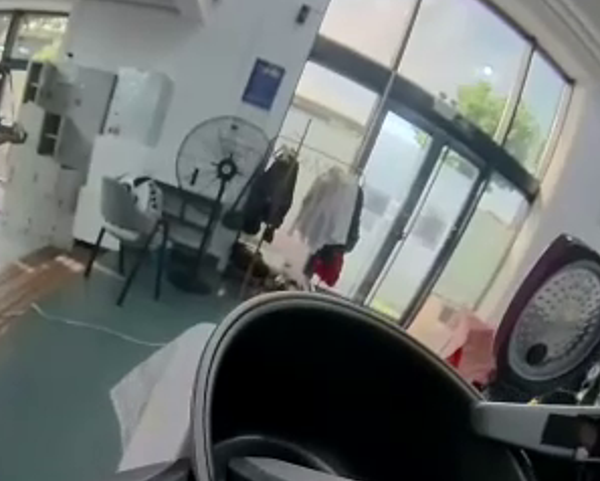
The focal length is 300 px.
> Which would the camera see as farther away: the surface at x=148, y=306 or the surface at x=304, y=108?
The surface at x=304, y=108
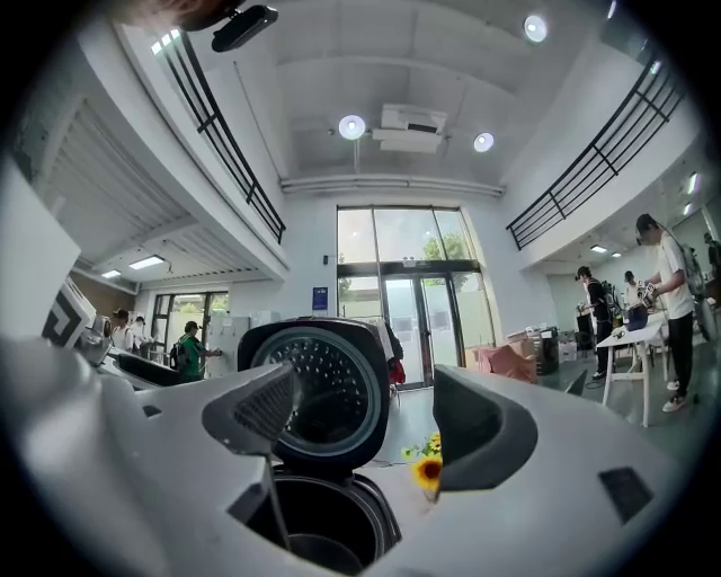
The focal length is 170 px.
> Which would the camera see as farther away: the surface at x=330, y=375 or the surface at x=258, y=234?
The surface at x=258, y=234
